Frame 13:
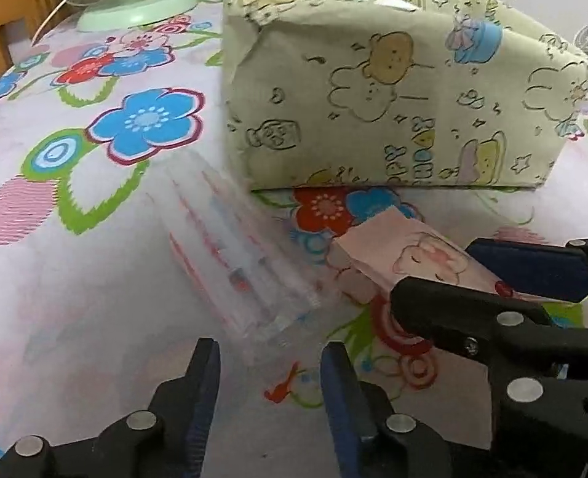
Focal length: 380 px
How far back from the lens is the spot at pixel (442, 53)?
Roughly 0.134 metres
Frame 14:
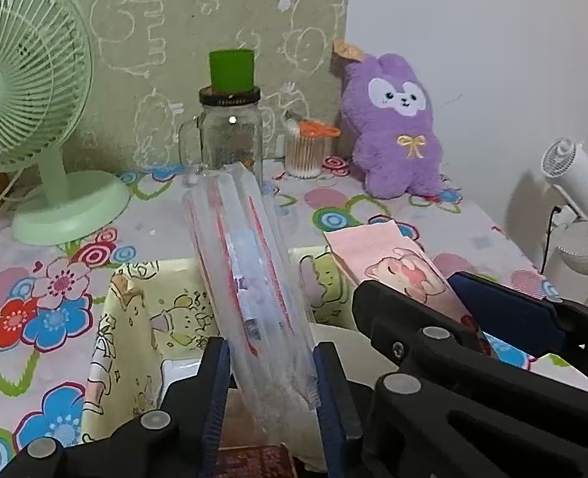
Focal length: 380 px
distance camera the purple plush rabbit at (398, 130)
Roughly 0.476 metres
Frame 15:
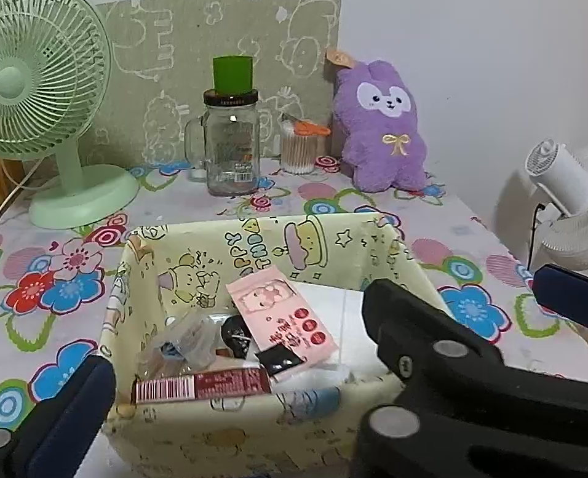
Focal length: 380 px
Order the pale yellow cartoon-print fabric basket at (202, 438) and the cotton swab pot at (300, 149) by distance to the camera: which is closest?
The pale yellow cartoon-print fabric basket
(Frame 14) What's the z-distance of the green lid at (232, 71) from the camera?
Roughly 0.386 metres
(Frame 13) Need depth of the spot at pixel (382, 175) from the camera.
Roughly 0.188 metres
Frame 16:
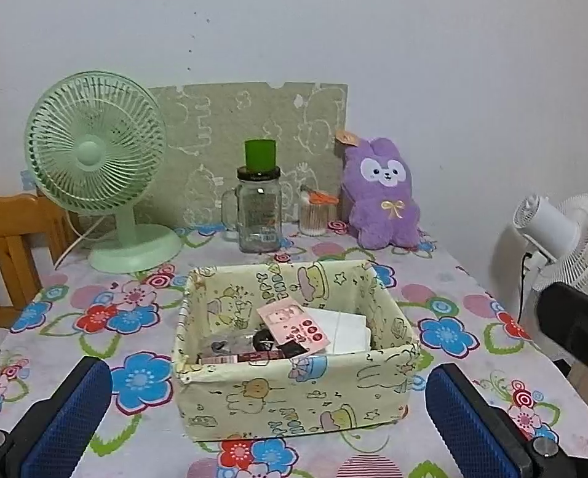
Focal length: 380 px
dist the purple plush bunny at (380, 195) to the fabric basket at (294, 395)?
Roughly 0.461 metres
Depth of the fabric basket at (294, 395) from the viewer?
Roughly 0.275 metres
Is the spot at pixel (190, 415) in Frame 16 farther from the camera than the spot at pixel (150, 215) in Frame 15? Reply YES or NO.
NO
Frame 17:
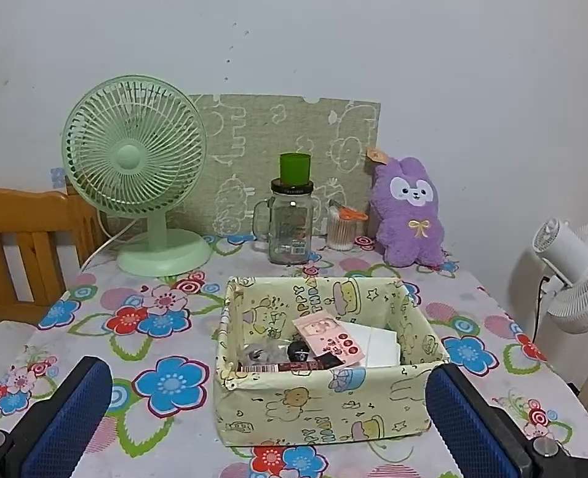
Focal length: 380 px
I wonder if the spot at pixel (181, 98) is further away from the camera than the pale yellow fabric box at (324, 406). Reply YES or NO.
YES
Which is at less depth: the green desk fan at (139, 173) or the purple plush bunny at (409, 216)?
The green desk fan
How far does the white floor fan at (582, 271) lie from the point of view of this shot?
Roughly 0.686 metres
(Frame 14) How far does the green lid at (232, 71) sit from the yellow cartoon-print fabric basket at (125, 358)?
Roughly 0.323 metres
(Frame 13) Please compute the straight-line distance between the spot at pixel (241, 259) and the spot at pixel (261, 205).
Roughly 0.037 metres
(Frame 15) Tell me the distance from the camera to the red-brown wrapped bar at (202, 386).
Roughly 0.172 metres
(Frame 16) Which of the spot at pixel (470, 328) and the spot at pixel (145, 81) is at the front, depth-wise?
The spot at pixel (470, 328)
